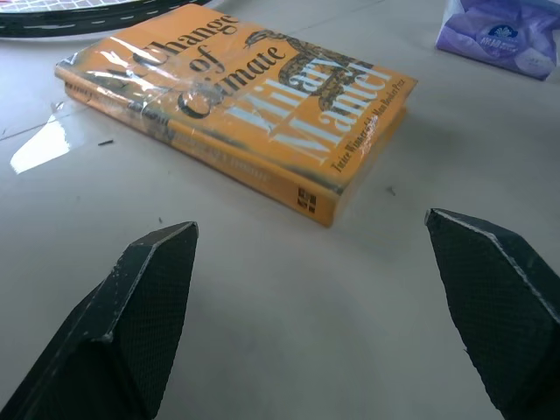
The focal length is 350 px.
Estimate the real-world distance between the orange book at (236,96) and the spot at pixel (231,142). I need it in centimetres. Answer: 4.7 centimetres.
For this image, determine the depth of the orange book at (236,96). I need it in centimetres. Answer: 22.8 centimetres.
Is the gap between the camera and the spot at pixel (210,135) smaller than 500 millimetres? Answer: Yes.
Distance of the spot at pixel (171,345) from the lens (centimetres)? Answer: 7.7 centimetres.
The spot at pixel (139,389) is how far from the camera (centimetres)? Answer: 6.3 centimetres.
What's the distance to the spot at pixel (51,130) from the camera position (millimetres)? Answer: 227 millimetres.
